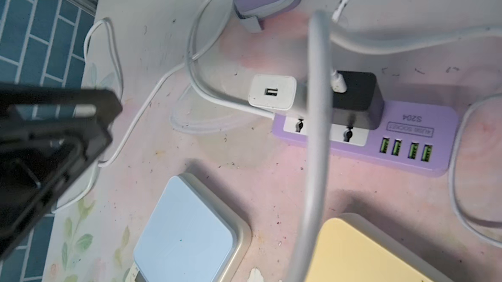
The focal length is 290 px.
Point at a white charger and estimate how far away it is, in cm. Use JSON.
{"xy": [272, 91], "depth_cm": 23.5}
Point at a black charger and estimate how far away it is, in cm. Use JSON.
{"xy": [358, 97], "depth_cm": 21.2}
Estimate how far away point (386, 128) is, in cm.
24.3
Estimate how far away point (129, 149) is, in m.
0.478
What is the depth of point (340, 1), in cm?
31.3
